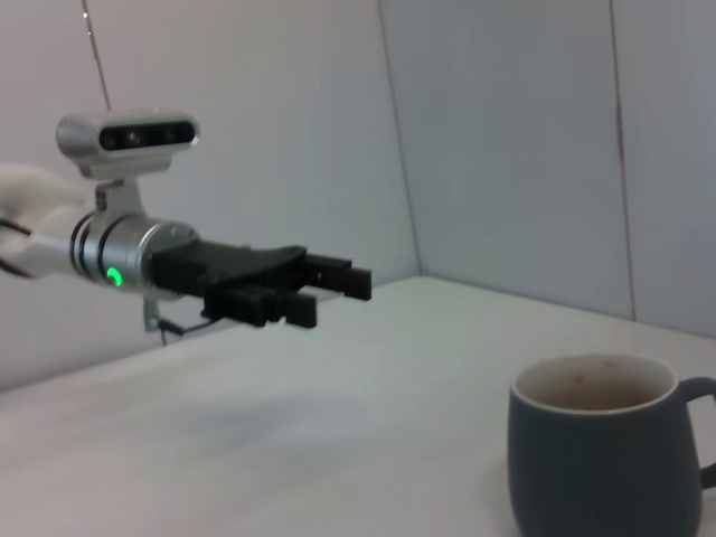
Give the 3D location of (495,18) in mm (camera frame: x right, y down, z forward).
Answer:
(143, -278, 755)

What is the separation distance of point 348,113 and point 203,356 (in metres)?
0.394

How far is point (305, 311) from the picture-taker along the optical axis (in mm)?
425

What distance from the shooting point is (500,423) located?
19.87 inches

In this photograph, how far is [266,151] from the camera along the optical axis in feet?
2.979

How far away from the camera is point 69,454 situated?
1.897 feet

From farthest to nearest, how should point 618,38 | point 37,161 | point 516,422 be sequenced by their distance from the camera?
point 37,161 → point 618,38 → point 516,422

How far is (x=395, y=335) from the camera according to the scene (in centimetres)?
75.5

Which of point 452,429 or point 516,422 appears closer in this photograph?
point 516,422

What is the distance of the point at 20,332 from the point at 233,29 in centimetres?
45.3

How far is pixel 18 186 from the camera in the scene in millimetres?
540

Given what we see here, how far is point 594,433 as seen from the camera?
0.986 feet

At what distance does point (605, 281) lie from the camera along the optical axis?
2.268ft

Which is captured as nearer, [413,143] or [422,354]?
[422,354]

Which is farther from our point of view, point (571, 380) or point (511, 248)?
point (511, 248)

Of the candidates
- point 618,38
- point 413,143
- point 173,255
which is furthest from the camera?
point 413,143

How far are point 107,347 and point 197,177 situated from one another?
24.0 centimetres

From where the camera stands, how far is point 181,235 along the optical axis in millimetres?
485

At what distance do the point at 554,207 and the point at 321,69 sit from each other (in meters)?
0.387

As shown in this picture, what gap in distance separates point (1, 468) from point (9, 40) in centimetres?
47.4

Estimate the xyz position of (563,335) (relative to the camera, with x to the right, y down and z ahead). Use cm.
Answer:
(19.4, 6.4, 66.8)

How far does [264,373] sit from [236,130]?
0.350 m

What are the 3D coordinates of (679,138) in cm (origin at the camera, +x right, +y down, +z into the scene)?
(26.7, -11.2, 58.2)
